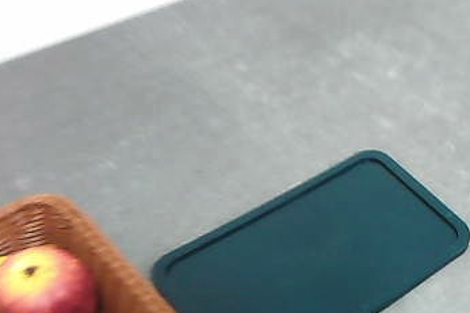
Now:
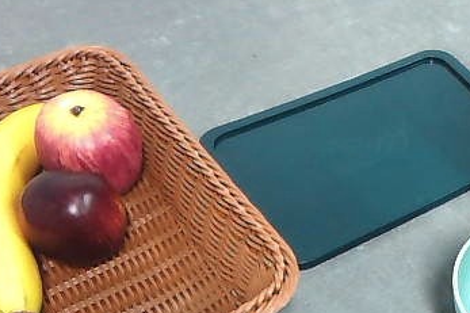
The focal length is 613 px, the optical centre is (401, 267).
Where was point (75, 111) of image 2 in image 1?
[29, 272]
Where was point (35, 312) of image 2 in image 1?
out of view
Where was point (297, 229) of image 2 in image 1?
out of view
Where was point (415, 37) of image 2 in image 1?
[350, 136]
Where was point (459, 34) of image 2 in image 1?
[393, 129]
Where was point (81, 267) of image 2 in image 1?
out of view
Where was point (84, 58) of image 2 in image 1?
[33, 208]
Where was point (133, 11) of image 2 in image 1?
[79, 137]
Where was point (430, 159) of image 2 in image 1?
[372, 262]
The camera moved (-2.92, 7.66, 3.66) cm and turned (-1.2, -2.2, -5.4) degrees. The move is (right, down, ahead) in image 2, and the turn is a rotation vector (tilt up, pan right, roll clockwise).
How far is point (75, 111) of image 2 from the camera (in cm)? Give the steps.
In image 1: (29, 272)
Lens distortion: small
With the camera's turn undone = (29, 272) rotated by (1.2, 2.2, 5.4) degrees = (62, 226)
Disparity in y = 226 − 111 = 115 px
Pixels from centre = 226 − 267 = -41 px
Depth = (focal length × move down − pixels from centre × move ahead) / disparity = (613 × 7.66 − (-41) × 3.66) / 115 = (4695.58 − (-150.06)) / 115 = 4845.64 / 115 = 42.1 cm
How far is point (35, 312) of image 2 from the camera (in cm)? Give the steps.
In image 1: out of view, so can't triangulate
Estimated depth ≈ 38.7 cm
